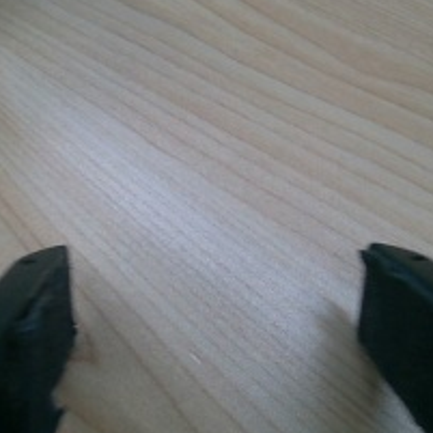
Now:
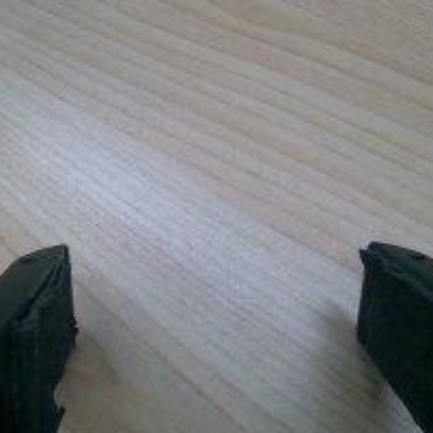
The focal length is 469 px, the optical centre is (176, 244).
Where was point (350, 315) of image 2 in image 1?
moved
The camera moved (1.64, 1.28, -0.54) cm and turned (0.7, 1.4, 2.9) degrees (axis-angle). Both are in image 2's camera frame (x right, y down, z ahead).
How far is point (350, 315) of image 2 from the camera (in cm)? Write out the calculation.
Same point in image 1: it moved, so can't triangulate
Estimated depth ≈ 11.1 cm
